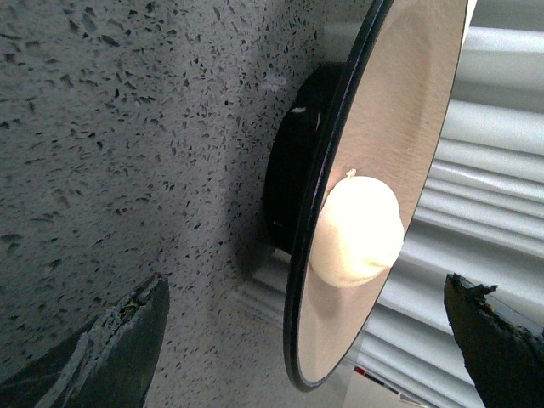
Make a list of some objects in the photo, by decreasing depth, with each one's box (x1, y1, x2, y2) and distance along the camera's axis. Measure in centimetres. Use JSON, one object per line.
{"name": "white corrugated panel", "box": [235, 0, 544, 408], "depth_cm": 55.6}
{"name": "cream-colored bun", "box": [310, 170, 405, 288], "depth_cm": 15.0}

